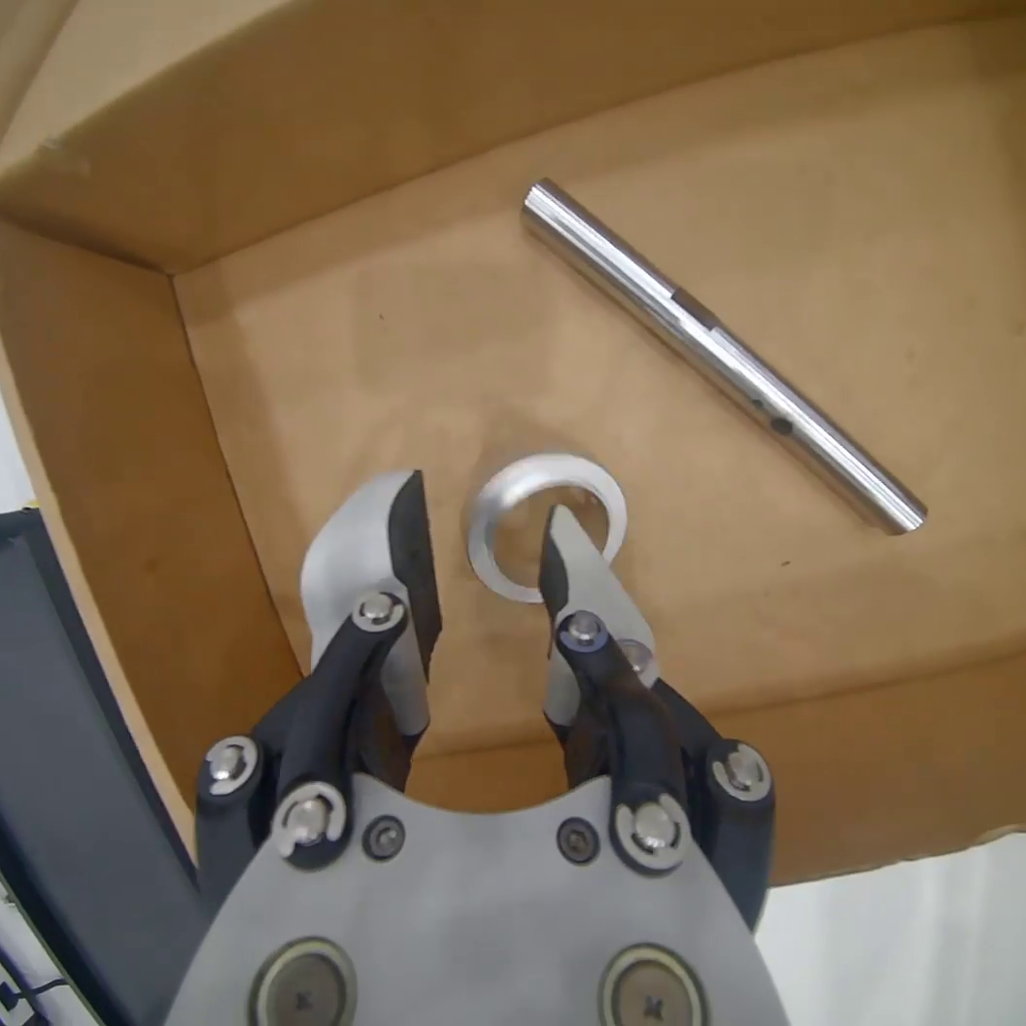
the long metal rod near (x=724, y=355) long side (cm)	15.6
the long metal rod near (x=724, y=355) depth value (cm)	13.8
